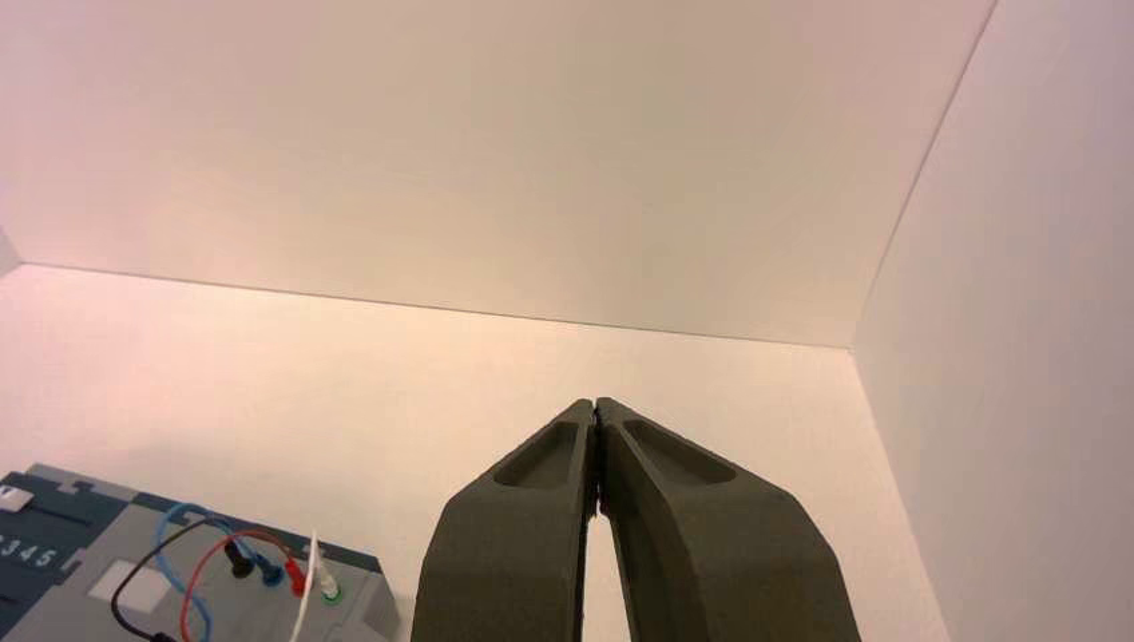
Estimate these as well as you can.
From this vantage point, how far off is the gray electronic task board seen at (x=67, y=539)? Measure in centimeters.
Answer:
That's 39.6 centimetres.
